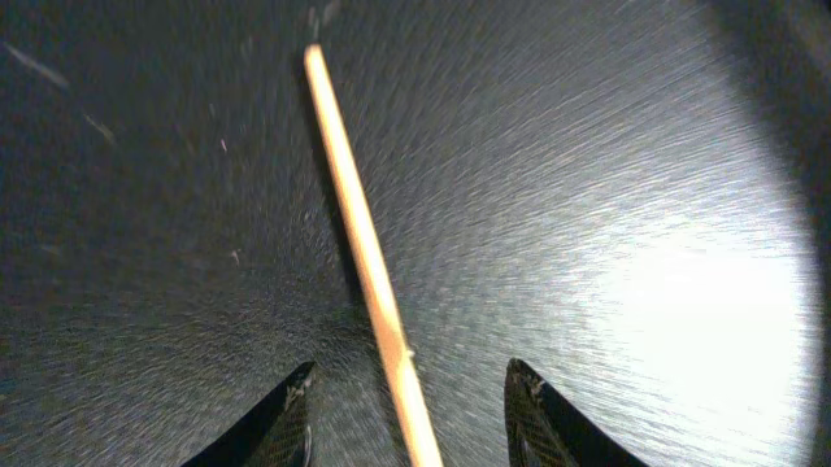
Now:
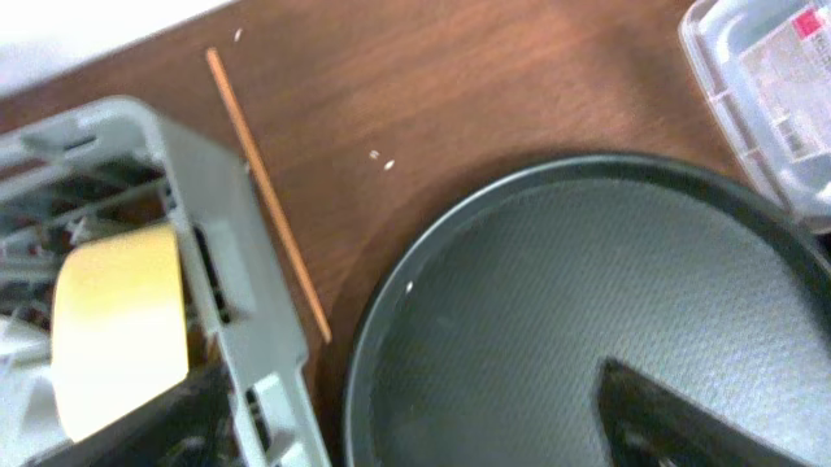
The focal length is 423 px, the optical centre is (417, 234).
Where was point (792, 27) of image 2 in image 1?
out of view
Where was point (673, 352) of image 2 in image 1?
[478, 243]
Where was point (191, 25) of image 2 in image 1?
out of view
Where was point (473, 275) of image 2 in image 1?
out of view
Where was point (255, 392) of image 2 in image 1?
out of view
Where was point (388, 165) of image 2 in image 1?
out of view
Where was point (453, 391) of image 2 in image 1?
out of view
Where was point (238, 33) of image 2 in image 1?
out of view
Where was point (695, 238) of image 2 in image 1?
out of view
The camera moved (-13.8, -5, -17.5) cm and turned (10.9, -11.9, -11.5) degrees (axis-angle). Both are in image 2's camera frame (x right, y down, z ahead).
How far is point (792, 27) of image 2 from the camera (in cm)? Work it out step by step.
Same point in image 1: out of view, so can't triangulate
Estimated depth ≈ 25.4 cm
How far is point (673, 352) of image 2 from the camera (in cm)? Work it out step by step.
Same point in image 1: (478, 243)
Lens distortion: small
Without the rotation = (478, 243) rotated by (-10.9, 11.9, 11.5) degrees = (563, 350)
Parallax in x = 563 − 673 = -110 px
Pixels from centre = 563 − 417 = 146 px
Depth = (focal length × move right − pixels from centre × move ahead) / parallax = (423 × (-13.8) − 146 × (-17.5)) / (-110) = (-5837.4 − (-2555)) / (-110) = -3282.4 / (-110) = 29.8 cm
